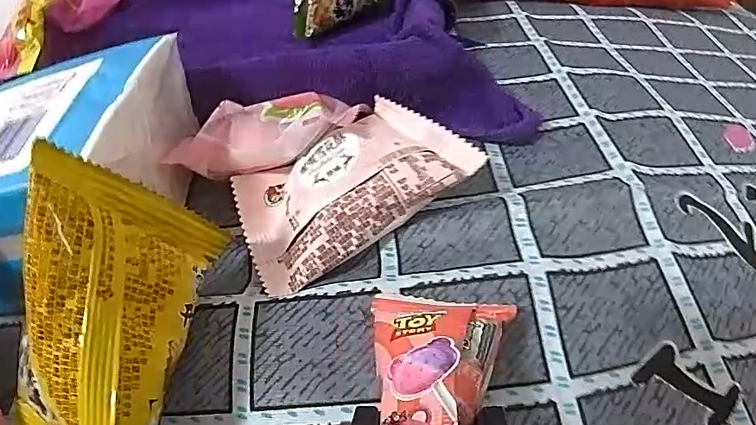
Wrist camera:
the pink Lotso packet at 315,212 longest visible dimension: 7.4 cm
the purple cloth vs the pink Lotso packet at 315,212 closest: The pink Lotso packet
